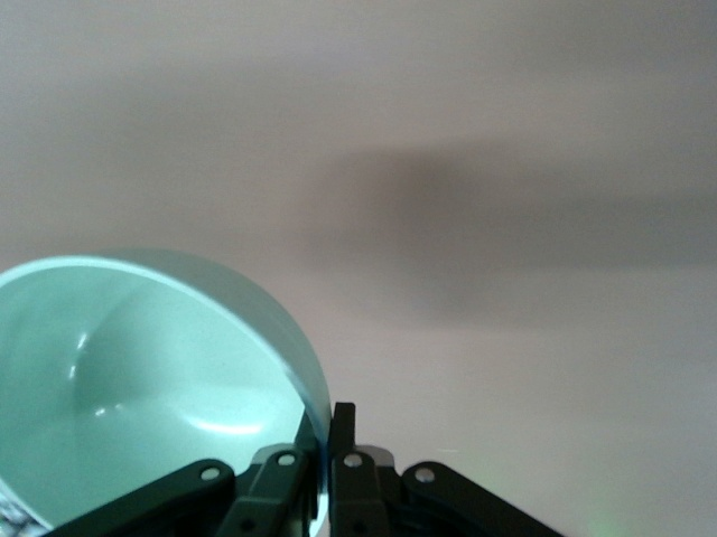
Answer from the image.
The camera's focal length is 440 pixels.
(1) Estimate, in the real 3D scene, the distance from pixel [639, 91] to the bowl @ [145, 392]. No need to be exact. Tell me briefly.
Solution: ~278 mm
(2) Determine whether the bowl @ [145, 392] is positioned at a distance of less than 90 mm from the camera. Reply YES or NO.
Solution: NO
(3) Q: distance between pixel [329, 34] and pixel [382, 152]? No need to be exact. Tell me briefly.
Solution: It comes to 71 mm.
(4) Figure out whether pixel [329, 34] or pixel [232, 109] is nearer the camera. Tell me briefly.
Solution: Pixel [329, 34] is in front.
(5) How far are pixel [167, 267] and pixel [232, 109] from each other? No need to be exact. Tell me briefly.
Solution: 173 mm
